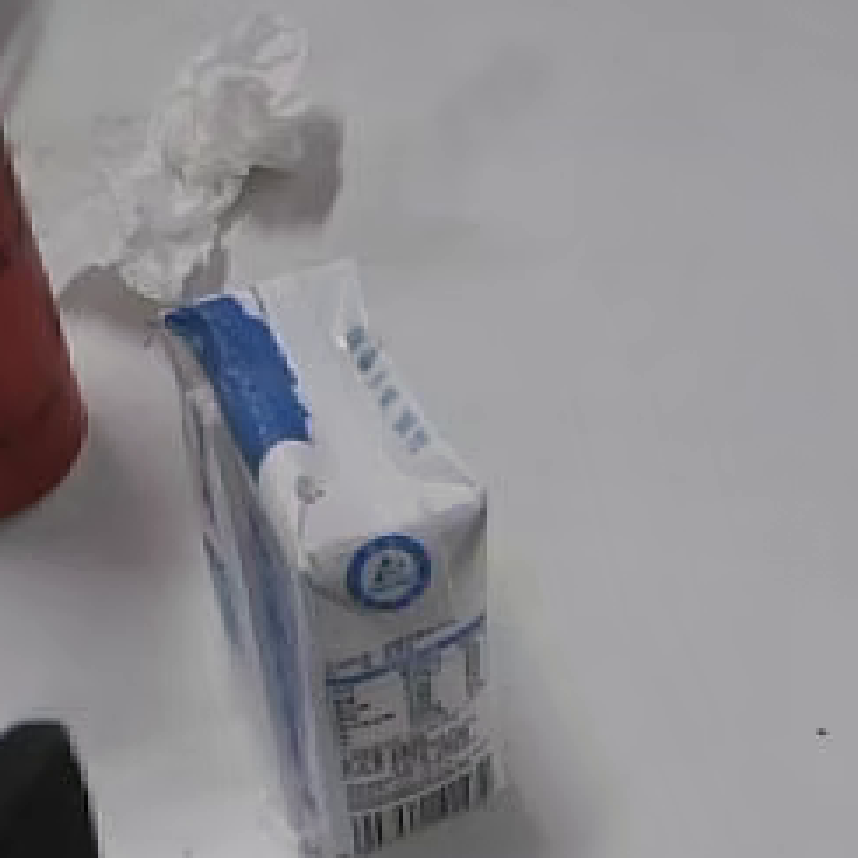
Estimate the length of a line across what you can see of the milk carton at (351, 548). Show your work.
True span ≈ 11.2 cm
Opposite edges: (276, 277), (428, 823)
Span in pixels = √((428 - 276)² + (823 - 277)²) = 567 px
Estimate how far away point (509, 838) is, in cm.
35.1
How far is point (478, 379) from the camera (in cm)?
43.1
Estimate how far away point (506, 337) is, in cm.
44.0
